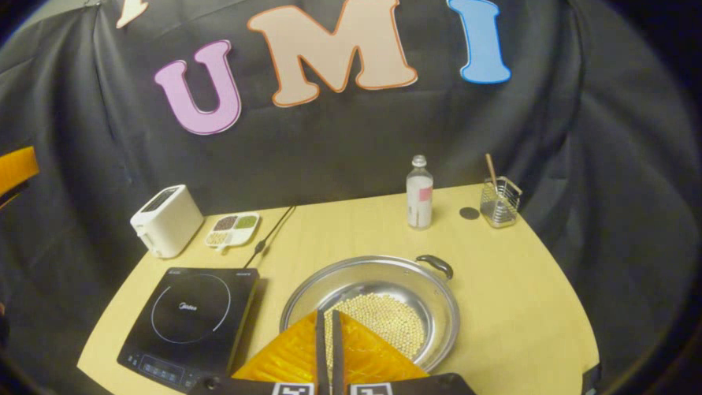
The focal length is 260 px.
the spot at pixel 459,45 depth (mm):
478
the spot at pixel 224,354 depth from viewpoint (mm):
287
camera-to-spot at pixel 368,125 distance (mm):
621
